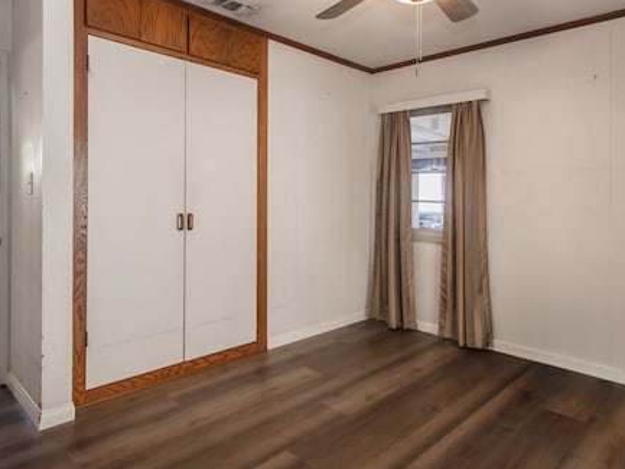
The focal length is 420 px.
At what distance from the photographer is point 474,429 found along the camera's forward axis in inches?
95.1

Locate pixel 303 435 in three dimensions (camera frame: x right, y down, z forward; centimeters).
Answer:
(-5, 106, 231)

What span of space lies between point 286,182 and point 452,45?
1.86 metres

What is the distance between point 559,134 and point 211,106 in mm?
2630

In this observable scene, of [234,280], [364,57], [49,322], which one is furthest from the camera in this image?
[364,57]

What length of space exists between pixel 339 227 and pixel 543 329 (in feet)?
6.17

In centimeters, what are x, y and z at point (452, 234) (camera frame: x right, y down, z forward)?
(121, -1, 375)

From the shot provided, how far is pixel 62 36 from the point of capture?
2.21 m

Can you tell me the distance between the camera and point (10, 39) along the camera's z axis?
253 centimetres

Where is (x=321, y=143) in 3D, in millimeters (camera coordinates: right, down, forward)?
(75, -855, 3922)

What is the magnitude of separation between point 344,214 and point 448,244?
101 cm

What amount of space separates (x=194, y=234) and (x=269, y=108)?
1231 millimetres

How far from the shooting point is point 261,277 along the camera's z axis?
3.47 meters

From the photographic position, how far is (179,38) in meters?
2.79

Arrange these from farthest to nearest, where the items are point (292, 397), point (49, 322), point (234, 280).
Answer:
1. point (234, 280)
2. point (292, 397)
3. point (49, 322)

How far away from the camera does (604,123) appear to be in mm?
3069

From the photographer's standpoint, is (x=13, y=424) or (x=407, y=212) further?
(x=407, y=212)

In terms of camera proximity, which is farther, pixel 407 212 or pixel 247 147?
pixel 407 212

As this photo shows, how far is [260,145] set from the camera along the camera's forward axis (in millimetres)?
3368

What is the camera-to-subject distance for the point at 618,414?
2635 mm

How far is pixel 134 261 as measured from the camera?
8.72 ft

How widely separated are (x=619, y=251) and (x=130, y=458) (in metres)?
3.32

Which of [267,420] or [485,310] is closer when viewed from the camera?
[267,420]
